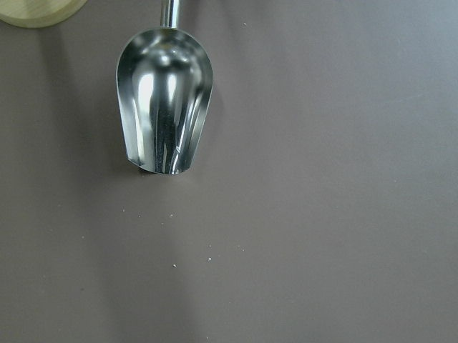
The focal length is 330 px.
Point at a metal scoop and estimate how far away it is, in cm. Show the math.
Pixel: (164, 76)
Edges: (117, 87), (211, 87)
Apparent span = 211 - 117 = 94 px
Real span: about 9.5 cm
Distance from the camera = focal length * real span / apparent span = 330 * 9.5 / 94 = 33.4 cm
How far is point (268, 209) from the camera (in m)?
0.37
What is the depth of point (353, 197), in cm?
36.6
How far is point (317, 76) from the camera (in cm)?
36.9
